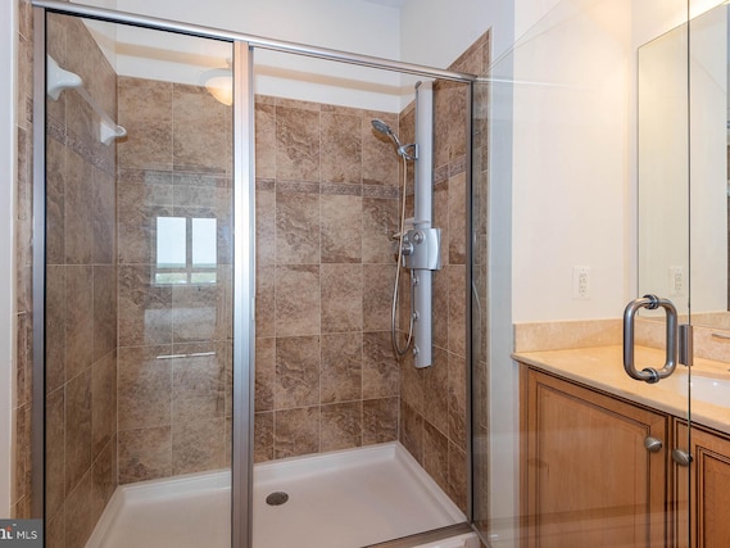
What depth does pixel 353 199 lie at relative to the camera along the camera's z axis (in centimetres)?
221

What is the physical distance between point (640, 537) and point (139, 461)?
63.7 inches

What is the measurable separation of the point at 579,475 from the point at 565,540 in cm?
25

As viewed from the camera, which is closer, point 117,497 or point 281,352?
point 117,497

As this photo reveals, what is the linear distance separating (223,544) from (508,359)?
1234 millimetres

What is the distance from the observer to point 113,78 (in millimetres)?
1327

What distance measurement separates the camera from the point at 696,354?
47.7 inches

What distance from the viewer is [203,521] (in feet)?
4.31

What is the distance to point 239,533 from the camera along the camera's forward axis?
127cm

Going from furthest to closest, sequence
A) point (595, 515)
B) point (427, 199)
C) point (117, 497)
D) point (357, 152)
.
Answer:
point (357, 152) → point (427, 199) → point (117, 497) → point (595, 515)

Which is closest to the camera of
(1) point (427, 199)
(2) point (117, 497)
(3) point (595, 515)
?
(3) point (595, 515)

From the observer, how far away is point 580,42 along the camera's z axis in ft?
4.42

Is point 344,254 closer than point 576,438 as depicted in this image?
No

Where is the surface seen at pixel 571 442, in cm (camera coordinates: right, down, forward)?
(67, 54, 118)

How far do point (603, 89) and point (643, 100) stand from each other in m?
0.14

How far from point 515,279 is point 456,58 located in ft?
3.62

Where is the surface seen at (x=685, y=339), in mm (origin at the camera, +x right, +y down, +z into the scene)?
(795, 162, 906)

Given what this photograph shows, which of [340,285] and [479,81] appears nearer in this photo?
[479,81]

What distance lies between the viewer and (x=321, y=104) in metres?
2.15

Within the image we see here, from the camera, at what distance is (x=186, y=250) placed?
50.6 inches

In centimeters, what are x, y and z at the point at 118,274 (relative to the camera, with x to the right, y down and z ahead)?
(-86, 0, 128)

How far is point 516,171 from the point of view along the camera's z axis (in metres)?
1.39

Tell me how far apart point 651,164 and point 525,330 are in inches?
28.4
